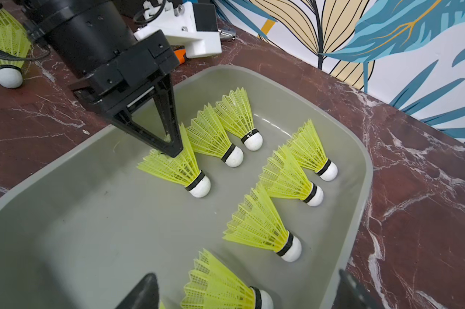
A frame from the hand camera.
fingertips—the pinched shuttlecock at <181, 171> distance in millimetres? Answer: 195 mm
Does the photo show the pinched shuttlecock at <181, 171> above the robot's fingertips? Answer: yes
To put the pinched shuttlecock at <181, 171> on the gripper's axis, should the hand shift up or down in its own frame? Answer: down
